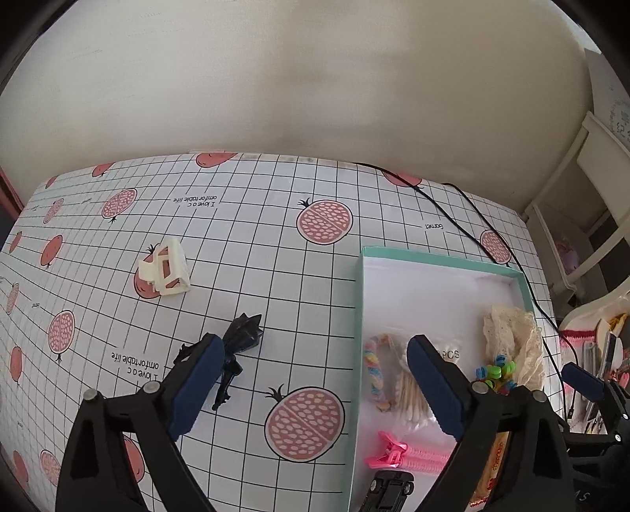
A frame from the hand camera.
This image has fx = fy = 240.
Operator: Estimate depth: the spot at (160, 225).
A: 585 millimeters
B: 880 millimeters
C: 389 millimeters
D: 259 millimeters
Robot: D
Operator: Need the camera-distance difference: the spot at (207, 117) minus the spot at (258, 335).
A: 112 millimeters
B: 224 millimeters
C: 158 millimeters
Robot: C
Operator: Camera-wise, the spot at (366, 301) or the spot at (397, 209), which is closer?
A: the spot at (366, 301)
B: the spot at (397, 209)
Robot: A
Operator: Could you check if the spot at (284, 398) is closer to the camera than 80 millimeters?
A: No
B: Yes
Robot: A
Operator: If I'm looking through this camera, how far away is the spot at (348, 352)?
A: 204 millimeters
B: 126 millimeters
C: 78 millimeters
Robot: A
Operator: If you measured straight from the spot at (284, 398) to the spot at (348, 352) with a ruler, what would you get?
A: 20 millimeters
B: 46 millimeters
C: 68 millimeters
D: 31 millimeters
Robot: C
